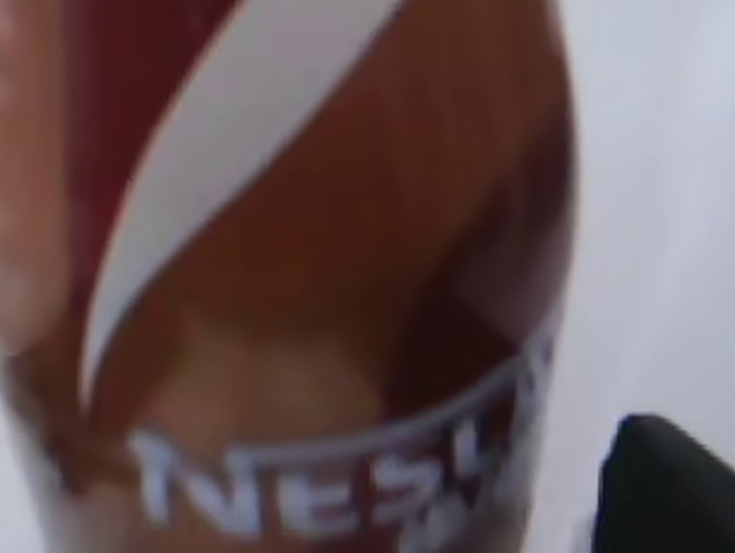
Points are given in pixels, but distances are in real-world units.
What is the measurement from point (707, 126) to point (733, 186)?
0.017 metres

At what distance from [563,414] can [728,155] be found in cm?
6.4

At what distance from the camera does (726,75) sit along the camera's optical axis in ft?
0.706

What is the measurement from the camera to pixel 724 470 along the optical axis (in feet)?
0.356

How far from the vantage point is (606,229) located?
0.605ft

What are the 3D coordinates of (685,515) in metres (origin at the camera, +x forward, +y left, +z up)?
(0.101, -0.026, -0.020)

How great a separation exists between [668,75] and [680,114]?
1.2 centimetres

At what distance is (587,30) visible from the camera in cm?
22.9

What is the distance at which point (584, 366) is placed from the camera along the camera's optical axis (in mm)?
164

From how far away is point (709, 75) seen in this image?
8.47 inches

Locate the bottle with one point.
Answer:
(260, 244)

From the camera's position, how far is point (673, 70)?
21.6 centimetres

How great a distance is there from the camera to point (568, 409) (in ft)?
0.521

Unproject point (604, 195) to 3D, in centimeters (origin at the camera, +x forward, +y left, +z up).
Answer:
(19.0, -3.7, 1.3)
